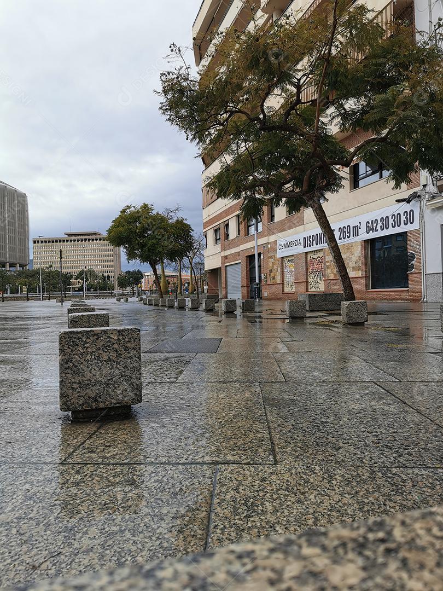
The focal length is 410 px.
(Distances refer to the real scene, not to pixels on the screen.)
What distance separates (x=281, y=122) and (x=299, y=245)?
49.3ft

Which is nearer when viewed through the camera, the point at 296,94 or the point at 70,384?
the point at 70,384

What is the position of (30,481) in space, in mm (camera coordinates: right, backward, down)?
(-903, -1932, 877)

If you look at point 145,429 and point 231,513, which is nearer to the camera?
point 231,513

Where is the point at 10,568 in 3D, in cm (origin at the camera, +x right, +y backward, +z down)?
(-66, -129, 86)

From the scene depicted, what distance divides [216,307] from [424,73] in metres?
14.0

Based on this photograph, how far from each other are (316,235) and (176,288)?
41.8m

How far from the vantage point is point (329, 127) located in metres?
22.4

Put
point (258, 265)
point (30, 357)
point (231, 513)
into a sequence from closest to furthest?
point (231, 513), point (30, 357), point (258, 265)

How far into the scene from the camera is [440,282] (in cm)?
1669

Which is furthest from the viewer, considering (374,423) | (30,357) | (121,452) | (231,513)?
(30,357)

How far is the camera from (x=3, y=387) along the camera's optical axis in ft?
13.4

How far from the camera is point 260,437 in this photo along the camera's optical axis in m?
2.50

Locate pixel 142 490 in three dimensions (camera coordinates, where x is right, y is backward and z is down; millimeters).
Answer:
(-352, -1819, 865)

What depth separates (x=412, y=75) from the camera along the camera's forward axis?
9812 mm

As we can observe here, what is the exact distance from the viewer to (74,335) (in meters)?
2.90

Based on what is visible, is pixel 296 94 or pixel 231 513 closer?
pixel 231 513

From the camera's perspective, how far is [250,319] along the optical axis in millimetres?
12555

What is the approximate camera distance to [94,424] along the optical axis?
284 centimetres

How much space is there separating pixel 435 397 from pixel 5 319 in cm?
1649

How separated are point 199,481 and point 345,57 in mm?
11796

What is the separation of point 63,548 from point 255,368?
11.5 feet

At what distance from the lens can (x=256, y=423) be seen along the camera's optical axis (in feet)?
9.05
